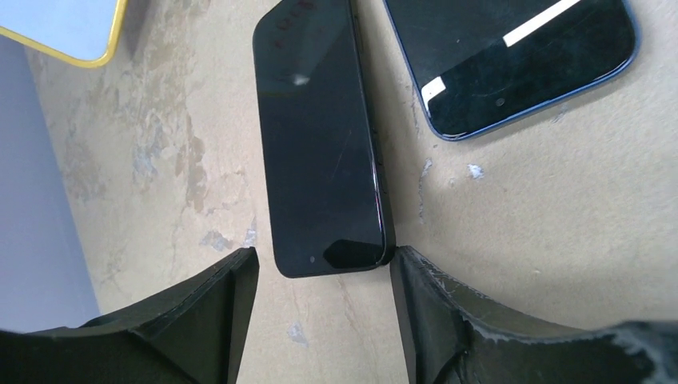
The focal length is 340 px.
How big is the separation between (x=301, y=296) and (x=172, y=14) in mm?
228

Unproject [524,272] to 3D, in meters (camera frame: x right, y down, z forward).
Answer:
(0.073, 0.031, 0.138)

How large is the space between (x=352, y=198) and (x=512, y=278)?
2.95 inches

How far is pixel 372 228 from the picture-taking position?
0.488 ft

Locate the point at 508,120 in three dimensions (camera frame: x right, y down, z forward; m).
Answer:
(0.060, -0.027, 0.125)

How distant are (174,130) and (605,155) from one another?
0.909 ft

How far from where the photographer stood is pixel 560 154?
126mm

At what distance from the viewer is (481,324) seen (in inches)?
2.62

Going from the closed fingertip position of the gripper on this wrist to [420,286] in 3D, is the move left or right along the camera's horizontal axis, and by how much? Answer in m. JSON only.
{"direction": "right", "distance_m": 0.031}

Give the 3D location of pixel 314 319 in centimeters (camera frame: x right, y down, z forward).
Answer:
(-1.8, 7.6, 20.9)

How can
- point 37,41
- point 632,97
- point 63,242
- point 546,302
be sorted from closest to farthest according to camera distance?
point 632,97 → point 546,302 → point 37,41 → point 63,242

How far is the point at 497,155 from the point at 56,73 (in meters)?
0.505

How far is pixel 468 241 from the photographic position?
0.490ft

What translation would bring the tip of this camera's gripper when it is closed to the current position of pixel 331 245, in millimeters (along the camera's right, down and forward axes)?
(2, -1, 16)

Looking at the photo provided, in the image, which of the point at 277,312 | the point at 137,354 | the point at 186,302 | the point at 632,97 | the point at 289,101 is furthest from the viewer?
the point at 277,312

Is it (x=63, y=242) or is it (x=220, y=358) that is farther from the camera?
(x=63, y=242)

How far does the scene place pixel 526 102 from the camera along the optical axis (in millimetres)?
121

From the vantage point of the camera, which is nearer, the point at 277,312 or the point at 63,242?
the point at 277,312

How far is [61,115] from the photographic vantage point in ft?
1.362

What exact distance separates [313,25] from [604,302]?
0.170 metres

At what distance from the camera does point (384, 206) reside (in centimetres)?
14.8

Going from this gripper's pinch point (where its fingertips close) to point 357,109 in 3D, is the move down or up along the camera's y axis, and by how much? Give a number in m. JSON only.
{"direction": "up", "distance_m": 0.063}

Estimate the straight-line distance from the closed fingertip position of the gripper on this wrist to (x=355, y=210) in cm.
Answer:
2.3

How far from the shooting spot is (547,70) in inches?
4.59

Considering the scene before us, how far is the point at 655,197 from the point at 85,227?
517 mm

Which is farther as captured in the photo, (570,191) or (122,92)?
(122,92)

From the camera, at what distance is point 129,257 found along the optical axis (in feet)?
1.155
